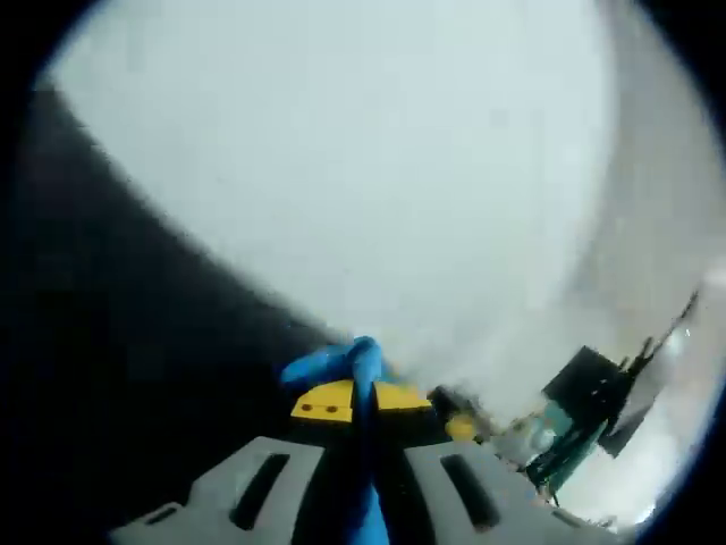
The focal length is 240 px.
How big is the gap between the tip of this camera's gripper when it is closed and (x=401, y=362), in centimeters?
64.7

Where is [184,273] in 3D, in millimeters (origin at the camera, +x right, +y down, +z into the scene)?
(-179, 0, 184)

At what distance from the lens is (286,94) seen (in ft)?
0.616

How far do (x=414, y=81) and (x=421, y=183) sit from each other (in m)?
0.157

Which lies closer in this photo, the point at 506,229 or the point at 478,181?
the point at 478,181

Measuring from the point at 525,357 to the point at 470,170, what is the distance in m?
1.785

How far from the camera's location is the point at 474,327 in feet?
2.720

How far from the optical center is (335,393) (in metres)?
0.098

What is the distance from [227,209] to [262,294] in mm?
130

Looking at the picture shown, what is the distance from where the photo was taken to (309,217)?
297mm

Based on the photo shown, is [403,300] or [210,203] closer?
[210,203]

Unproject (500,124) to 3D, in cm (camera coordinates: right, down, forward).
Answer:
(23.9, -26.9, 32.4)

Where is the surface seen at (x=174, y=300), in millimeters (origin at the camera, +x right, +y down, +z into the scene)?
(-161, 22, 150)

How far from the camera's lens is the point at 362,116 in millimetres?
240

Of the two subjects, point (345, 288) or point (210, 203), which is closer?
point (210, 203)

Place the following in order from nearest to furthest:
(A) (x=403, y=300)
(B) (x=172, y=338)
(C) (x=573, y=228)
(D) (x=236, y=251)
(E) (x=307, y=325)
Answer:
(B) (x=172, y=338), (D) (x=236, y=251), (E) (x=307, y=325), (A) (x=403, y=300), (C) (x=573, y=228)

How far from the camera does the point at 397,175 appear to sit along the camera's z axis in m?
0.316

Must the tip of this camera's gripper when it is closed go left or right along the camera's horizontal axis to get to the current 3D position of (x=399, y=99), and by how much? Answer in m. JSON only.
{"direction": "right", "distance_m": 0.042}

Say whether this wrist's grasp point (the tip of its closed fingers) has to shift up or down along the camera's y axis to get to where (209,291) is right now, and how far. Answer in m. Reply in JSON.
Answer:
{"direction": "up", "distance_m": 0.032}

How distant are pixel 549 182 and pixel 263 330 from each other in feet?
2.564

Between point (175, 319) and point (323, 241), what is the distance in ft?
0.739

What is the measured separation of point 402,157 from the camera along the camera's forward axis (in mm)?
299

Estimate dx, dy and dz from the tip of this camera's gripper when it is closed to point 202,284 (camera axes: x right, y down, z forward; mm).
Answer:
(-166, -39, 78)

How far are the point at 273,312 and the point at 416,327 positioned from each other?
0.413 metres

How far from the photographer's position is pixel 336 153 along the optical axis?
0.850 feet

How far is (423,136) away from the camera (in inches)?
11.44

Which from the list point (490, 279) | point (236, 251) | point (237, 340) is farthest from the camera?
point (490, 279)
